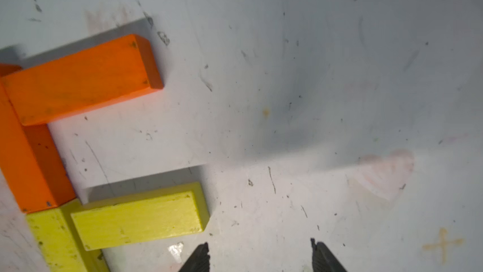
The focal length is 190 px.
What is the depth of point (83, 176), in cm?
14.1
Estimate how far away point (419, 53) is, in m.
0.11
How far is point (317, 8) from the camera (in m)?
0.11
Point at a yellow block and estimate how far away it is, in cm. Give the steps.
Pixel: (161, 213)
Opposite edges: (76, 228), (206, 205)
Size in pixels = √((206 − 76)² + (228 − 205)²) = 132 px
Real size ≈ 9.2 cm
Depth = focal length × real size / size in pixels = 190 × 9.2 / 132 = 13.2 cm
